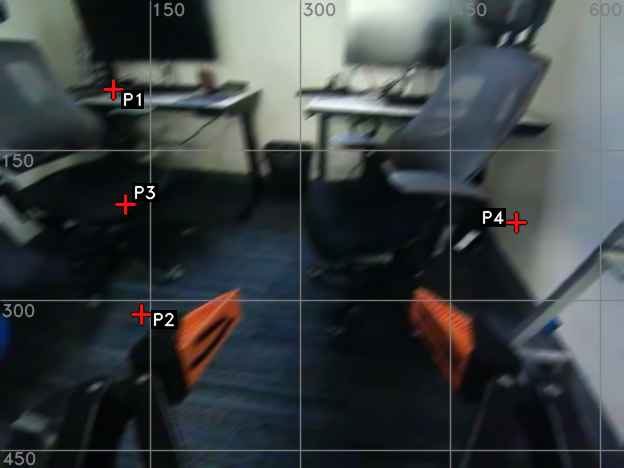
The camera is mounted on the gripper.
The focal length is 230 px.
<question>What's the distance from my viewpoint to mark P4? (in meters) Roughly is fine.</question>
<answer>approximately 1.3 meters</answer>
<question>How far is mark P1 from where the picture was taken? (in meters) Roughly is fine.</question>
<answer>approximately 1.6 meters</answer>
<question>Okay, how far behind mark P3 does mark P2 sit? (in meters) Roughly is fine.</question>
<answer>approximately 0.2 meters</answer>
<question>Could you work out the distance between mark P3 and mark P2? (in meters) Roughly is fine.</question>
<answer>approximately 0.5 meters</answer>
